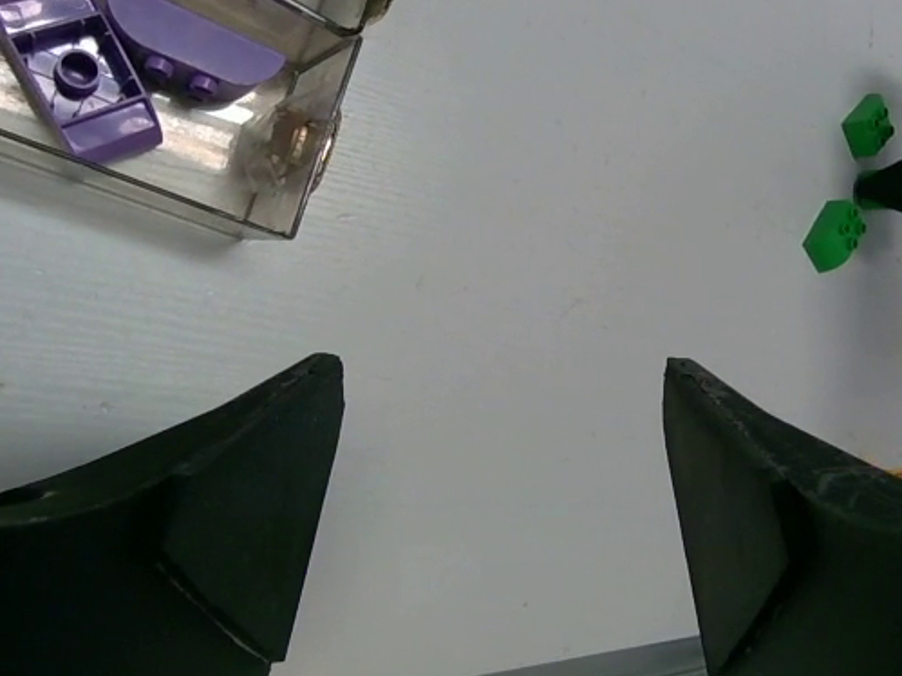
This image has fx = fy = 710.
**Does the end effector have to travel left to line up with the purple lego @ (71, 64)? Write 1 for yes and 0 for no.**
1

**Please tell me the depth of the purple lego @ (71, 64) as seen from the camera. Report lengths in m. Roughly is fine. Digits only.**
0.25

